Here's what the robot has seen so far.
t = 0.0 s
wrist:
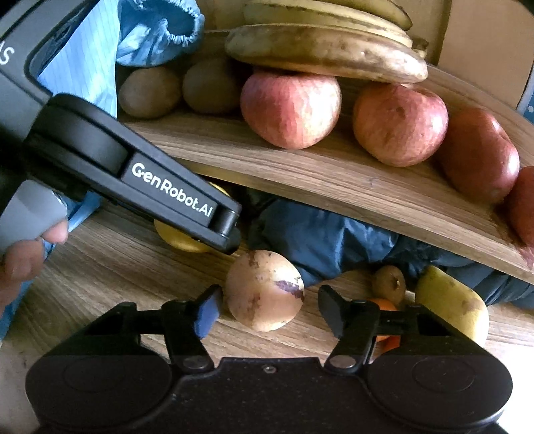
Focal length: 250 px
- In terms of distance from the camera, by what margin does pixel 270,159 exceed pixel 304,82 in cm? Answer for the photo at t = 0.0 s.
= 3.7
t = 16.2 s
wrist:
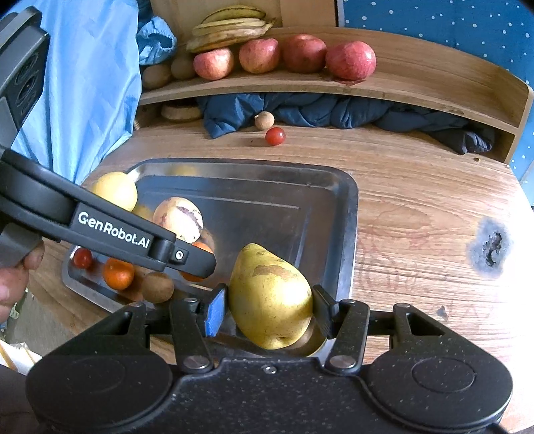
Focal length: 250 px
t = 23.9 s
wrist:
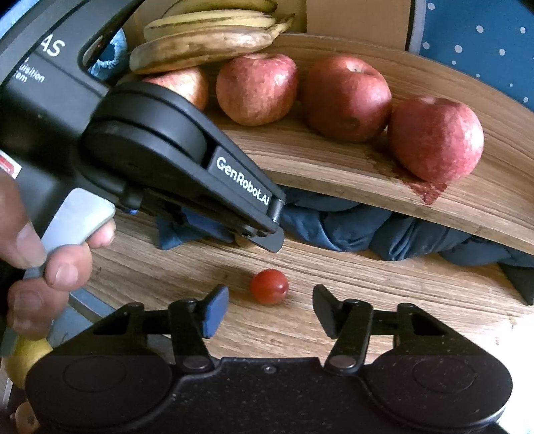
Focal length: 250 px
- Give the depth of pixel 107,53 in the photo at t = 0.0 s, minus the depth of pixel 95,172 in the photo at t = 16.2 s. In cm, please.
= -22.6
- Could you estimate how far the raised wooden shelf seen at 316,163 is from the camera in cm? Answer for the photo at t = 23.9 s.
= 16.1
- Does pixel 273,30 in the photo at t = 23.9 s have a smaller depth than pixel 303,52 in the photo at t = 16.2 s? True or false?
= True.
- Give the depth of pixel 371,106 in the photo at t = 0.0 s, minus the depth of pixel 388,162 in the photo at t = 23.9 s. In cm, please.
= -2.9
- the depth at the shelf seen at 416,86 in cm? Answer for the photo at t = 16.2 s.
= 27.0
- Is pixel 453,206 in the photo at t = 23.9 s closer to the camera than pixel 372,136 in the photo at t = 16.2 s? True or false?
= True.
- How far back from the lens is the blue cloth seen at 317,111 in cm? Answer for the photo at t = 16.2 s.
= 32.5
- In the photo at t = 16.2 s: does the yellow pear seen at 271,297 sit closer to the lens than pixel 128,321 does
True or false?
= False.
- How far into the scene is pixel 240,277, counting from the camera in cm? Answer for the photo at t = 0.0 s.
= 14.0
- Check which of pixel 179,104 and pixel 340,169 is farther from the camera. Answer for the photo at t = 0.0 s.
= pixel 179,104
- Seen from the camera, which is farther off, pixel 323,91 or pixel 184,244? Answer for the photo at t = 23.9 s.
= pixel 184,244
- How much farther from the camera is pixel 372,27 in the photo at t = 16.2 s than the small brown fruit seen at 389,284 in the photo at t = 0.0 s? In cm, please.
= 11.5
